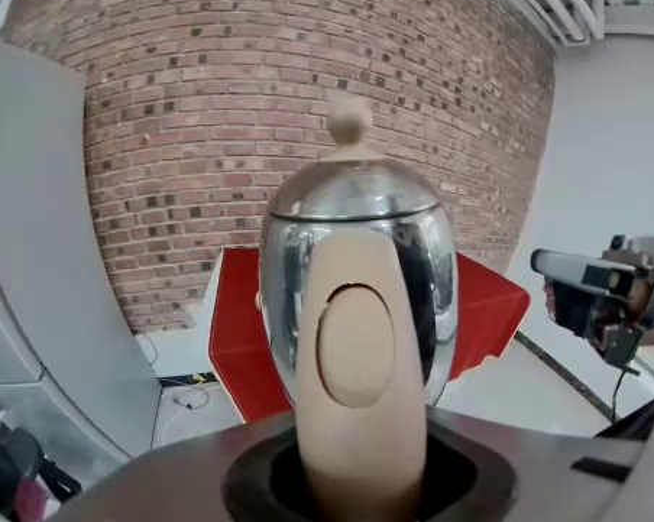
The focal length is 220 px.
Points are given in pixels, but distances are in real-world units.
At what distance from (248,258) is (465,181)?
124.1cm

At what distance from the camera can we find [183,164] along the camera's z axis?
76.7 cm

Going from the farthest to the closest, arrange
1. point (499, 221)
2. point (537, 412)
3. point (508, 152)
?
1. point (499, 221)
2. point (508, 152)
3. point (537, 412)

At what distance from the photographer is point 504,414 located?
2.590 ft

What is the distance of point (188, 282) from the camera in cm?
93.9

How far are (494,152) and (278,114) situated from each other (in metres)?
1.268

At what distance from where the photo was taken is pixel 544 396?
820mm

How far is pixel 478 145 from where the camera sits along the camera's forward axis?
1.053 meters

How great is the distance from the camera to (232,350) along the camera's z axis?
0.403 meters

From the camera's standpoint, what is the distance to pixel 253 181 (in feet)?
2.857

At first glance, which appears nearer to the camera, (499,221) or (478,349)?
(478,349)

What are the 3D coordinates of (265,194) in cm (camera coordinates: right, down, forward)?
(-25.6, -27.7, 90.3)

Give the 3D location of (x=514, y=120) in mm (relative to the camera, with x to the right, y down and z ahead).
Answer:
(1191, -1004, 1039)

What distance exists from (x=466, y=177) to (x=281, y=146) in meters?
1.034

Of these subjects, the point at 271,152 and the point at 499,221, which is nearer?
the point at 271,152

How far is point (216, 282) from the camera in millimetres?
665

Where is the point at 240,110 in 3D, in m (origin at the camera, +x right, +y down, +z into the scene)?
(-0.336, -0.572, 0.753)

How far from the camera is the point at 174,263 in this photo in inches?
35.07

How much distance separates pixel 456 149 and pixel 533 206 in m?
1.048

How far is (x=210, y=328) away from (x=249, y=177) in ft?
2.074

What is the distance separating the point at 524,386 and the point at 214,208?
2009mm

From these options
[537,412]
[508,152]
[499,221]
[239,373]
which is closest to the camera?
[239,373]

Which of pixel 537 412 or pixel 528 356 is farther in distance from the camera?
pixel 528 356
